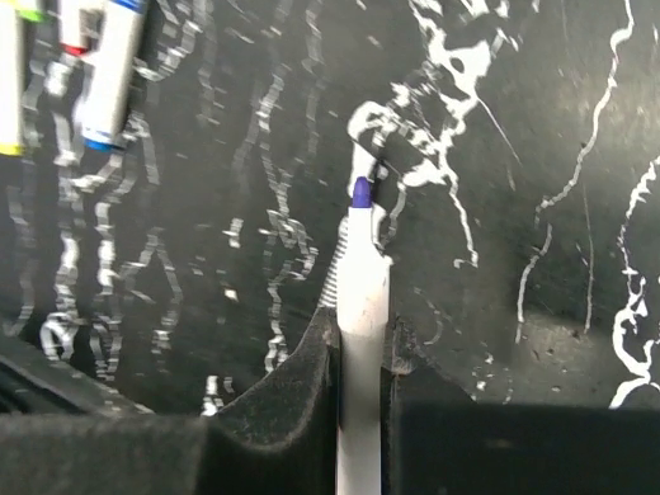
deeper object, point (334, 367) vs point (442, 231): Point (442, 231)
depth at point (80, 402): 15.4 in
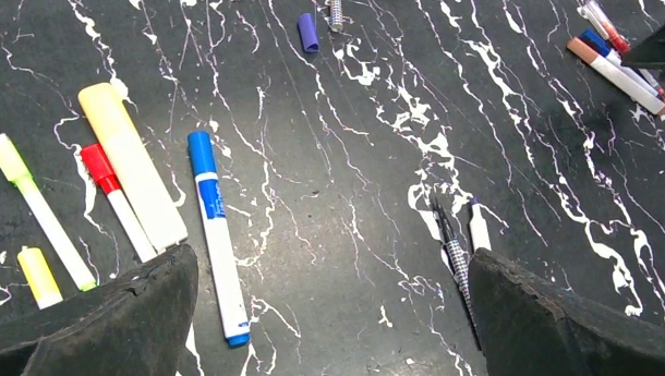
deeper object, point (476, 185) vs point (68, 279): Point (476, 185)
depth at point (491, 219): 15.1 in
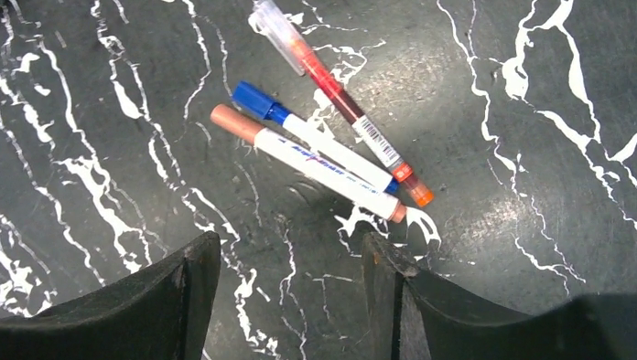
deeper object, point (552, 291) vs point (66, 213): Point (66, 213)
depth at point (177, 152): 9.7 in
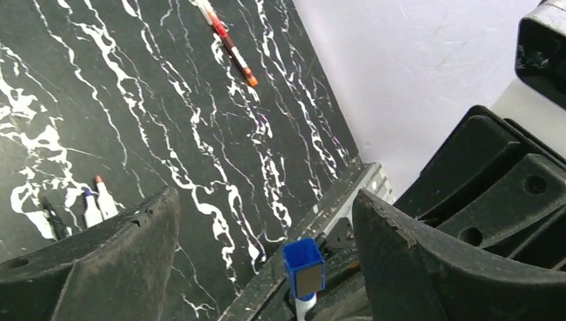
deeper object, point (407, 136) vs point (434, 224): Point (407, 136)
depth at point (23, 21): 12.1 in
